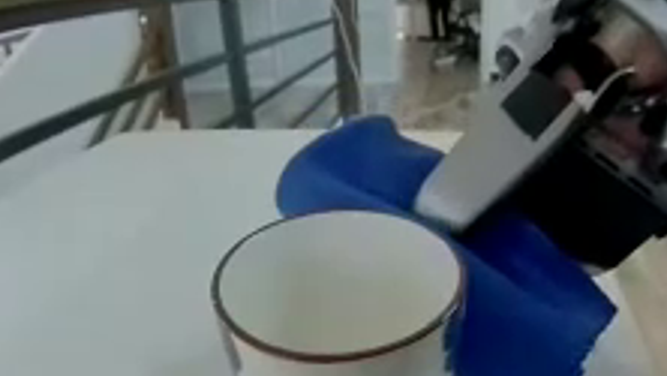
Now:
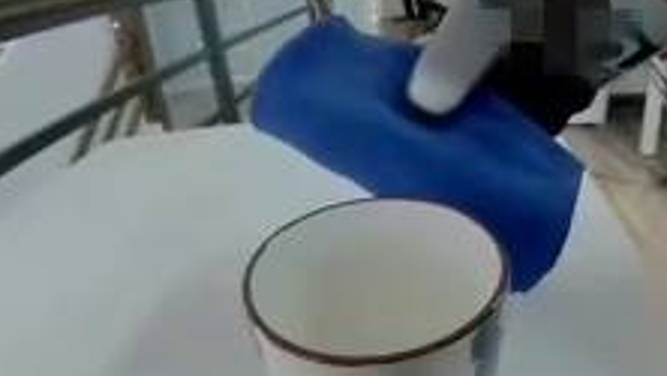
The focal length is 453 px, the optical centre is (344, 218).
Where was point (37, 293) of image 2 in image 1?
[32, 275]
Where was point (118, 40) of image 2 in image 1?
[144, 34]
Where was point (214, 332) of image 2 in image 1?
[196, 330]
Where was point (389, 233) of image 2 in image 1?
[363, 238]
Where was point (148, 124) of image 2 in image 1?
[166, 120]
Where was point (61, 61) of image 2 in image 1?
[86, 47]
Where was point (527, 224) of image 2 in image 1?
moved
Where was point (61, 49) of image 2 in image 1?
[88, 36]
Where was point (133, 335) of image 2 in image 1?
[118, 325]
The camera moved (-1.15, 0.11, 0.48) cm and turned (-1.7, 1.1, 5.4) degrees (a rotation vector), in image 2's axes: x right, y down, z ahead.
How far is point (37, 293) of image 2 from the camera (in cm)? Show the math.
Match in image 1: (32, 275)
Lens distortion: too large to triangulate
Depth by eye ≈ 32.3 cm
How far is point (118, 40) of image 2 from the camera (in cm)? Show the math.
Match in image 1: (144, 34)
Lens distortion: too large to triangulate
Depth by eye ≈ 305.0 cm
